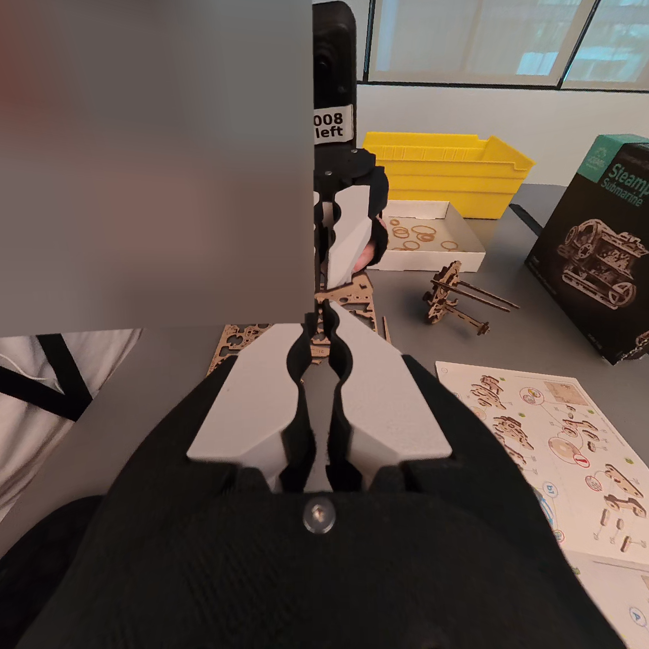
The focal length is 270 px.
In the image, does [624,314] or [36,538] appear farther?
[624,314]

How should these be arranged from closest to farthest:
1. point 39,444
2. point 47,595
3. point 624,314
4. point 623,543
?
1. point 47,595
2. point 623,543
3. point 39,444
4. point 624,314

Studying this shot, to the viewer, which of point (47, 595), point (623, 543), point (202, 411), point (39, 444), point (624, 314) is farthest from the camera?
point (624, 314)

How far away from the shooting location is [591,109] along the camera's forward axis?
7.306ft

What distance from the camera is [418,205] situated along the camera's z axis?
0.522m

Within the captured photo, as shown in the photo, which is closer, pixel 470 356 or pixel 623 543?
pixel 623 543

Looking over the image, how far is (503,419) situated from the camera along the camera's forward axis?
24.1 cm

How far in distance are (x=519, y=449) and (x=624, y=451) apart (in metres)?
0.085

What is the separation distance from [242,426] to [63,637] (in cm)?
4.0

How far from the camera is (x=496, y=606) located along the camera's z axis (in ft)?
0.132

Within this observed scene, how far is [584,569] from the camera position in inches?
7.01

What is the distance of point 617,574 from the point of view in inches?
6.95

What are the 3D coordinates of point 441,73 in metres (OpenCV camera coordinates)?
(0.941, -2.012, 2.210)

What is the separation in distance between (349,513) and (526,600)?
28mm

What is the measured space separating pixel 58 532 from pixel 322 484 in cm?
17.3

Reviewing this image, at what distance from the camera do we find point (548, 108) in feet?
7.357

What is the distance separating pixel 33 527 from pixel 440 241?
567mm

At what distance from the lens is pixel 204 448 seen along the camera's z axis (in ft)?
0.215

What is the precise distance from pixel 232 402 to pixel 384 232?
185 millimetres

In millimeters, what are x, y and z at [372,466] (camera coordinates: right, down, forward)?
(12, 36, 69)

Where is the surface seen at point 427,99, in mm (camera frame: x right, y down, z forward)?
(844, -1846, 2258)

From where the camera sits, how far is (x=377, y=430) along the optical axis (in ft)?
0.229

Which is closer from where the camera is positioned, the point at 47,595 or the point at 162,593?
the point at 162,593
